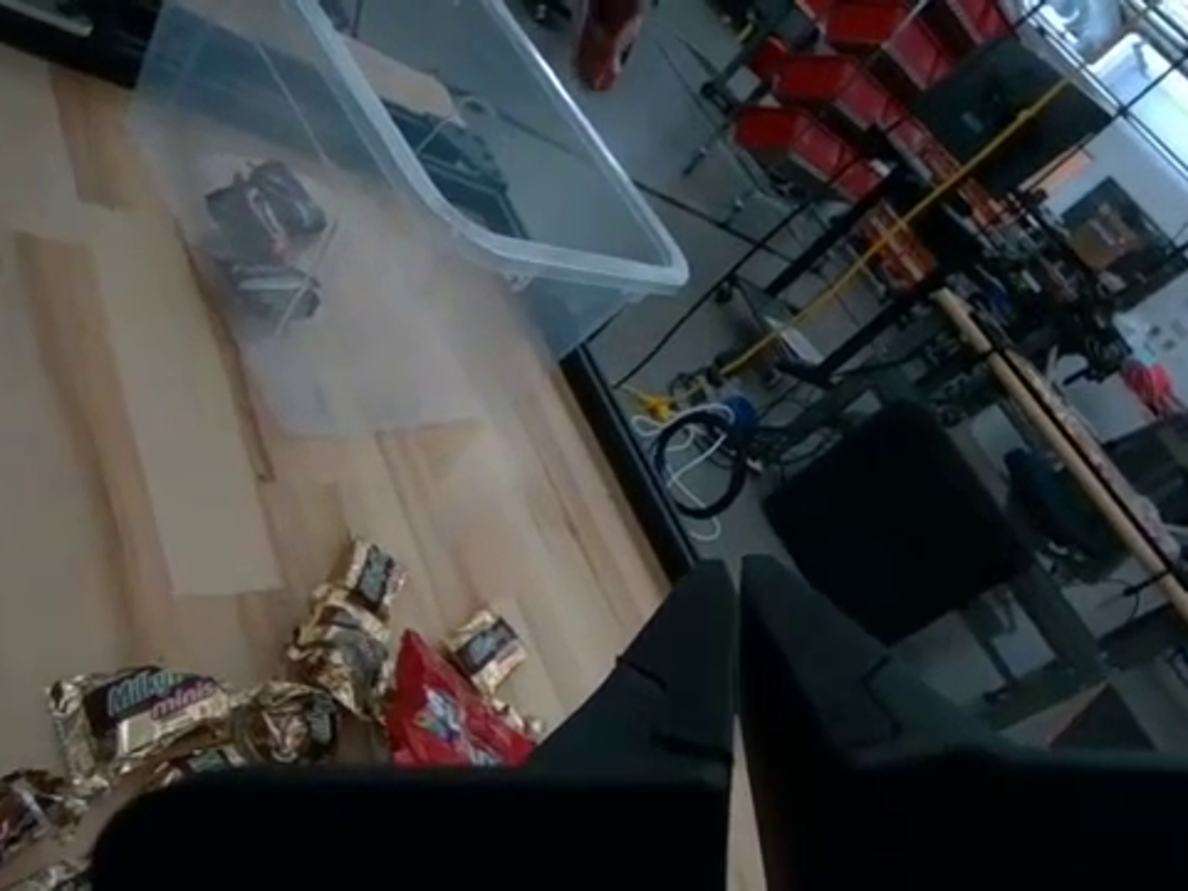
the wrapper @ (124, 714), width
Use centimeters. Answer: Somewhere near 2.9 cm.
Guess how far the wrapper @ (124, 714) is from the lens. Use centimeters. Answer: 24.3 cm, roughly.
